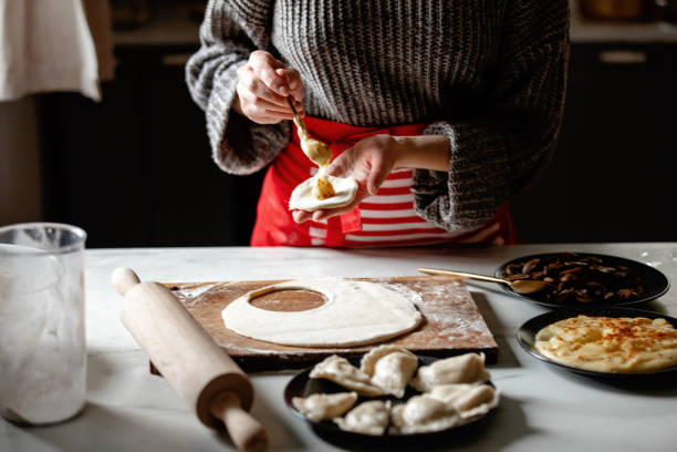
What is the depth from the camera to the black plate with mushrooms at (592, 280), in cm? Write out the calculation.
Edge pixels: (498, 276), (666, 276)
Physical span parallel to the image plane ≈ 25.0 cm
Span in pixels = 666 - 498 = 168 px
Focal length ≈ 760 px
Distance from the camera = focal length · physical span / span in pixels = 760 · 25.0 / 168 = 113.1 cm
